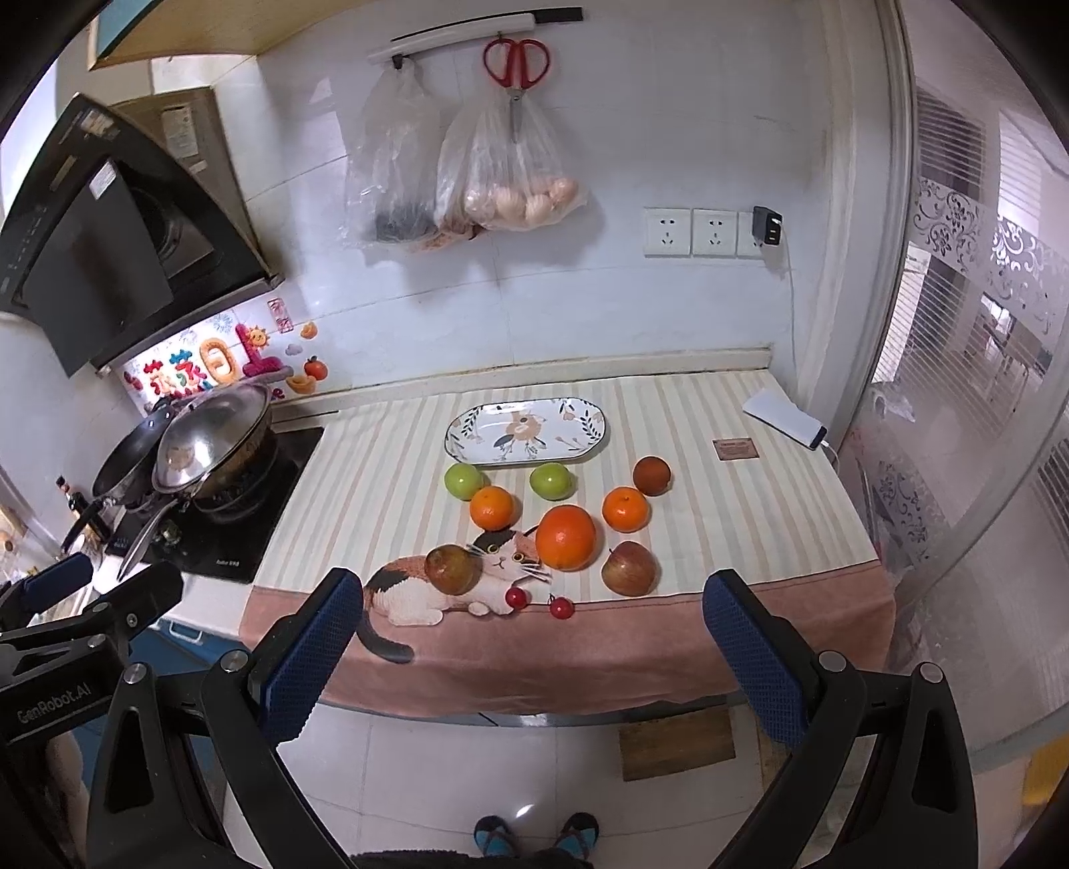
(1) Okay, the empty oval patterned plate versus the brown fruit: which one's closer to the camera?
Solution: The brown fruit
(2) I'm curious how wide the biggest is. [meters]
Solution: 0.078 m
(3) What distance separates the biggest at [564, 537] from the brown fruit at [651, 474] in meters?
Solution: 0.169 m
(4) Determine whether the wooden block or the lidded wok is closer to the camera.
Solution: The lidded wok
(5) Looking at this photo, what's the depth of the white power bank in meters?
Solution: 0.662 m
